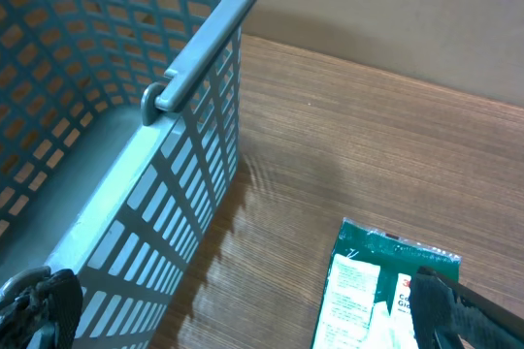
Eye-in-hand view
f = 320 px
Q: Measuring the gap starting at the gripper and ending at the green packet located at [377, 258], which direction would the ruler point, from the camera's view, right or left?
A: right
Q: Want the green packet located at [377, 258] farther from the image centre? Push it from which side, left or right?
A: left
